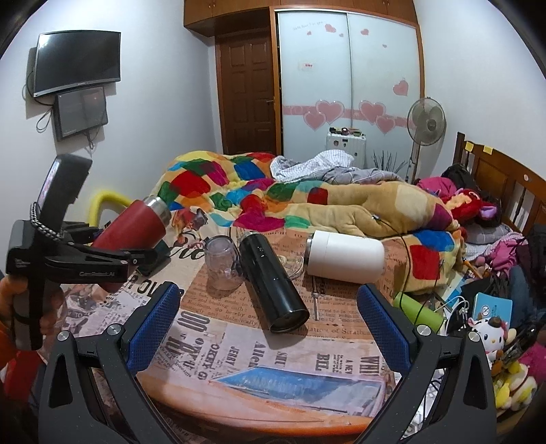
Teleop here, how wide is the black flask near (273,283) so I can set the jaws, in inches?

2.3 inches

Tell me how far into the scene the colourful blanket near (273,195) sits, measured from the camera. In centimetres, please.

86.3 centimetres

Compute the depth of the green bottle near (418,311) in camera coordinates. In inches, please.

15.6 inches

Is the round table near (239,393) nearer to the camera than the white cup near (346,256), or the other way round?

the round table

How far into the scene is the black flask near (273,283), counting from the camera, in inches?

12.2 inches

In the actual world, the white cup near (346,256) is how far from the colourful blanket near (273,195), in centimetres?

57.4 centimetres

